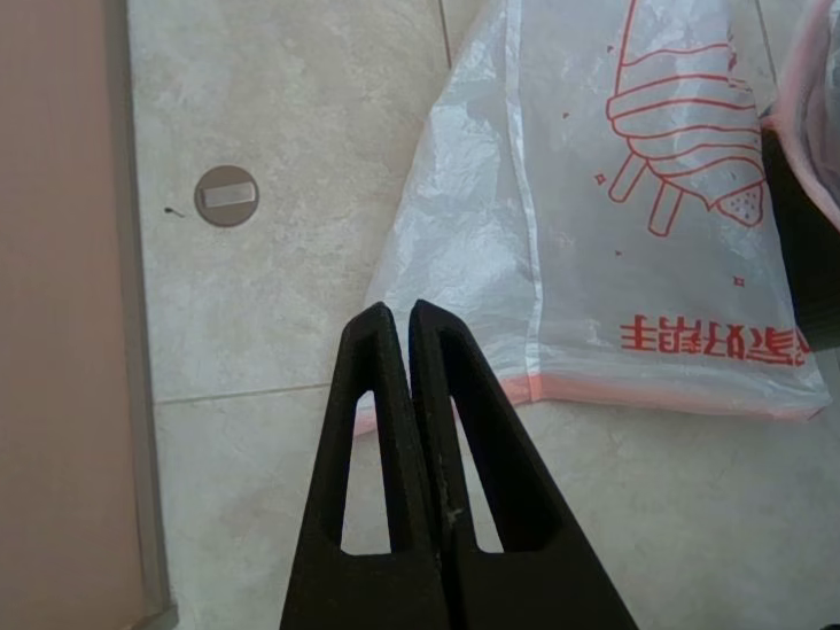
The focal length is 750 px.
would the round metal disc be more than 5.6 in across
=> No.
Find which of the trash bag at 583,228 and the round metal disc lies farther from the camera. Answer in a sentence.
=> When the trash bag at 583,228 and the round metal disc are compared by camera distance, the farther is the round metal disc.
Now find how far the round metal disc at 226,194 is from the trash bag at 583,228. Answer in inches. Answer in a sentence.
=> The 3D distance between the trash bag at 583,228 and the round metal disc at 226,194 comes to 12.6 in.
